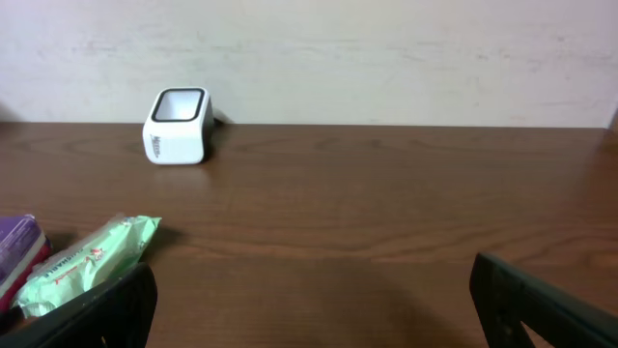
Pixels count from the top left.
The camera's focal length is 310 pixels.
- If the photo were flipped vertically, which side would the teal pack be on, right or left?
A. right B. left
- B
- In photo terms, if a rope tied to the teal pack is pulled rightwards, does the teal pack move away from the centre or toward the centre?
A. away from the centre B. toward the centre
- B
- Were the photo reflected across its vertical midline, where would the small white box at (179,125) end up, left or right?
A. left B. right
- B
